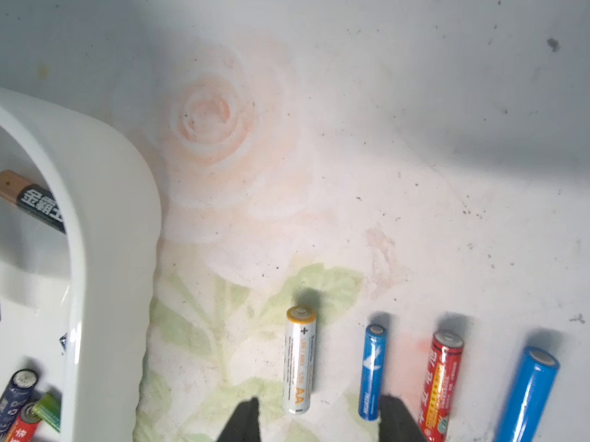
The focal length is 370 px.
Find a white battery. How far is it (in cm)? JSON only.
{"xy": [299, 357], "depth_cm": 17.3}
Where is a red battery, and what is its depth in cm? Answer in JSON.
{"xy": [445, 355], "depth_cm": 16.1}
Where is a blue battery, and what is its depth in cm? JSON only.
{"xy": [540, 366], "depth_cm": 15.5}
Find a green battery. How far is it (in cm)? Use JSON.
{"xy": [48, 407], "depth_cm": 21.6}
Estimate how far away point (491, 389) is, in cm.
17.3
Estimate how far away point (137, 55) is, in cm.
17.2
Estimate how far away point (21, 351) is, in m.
0.22
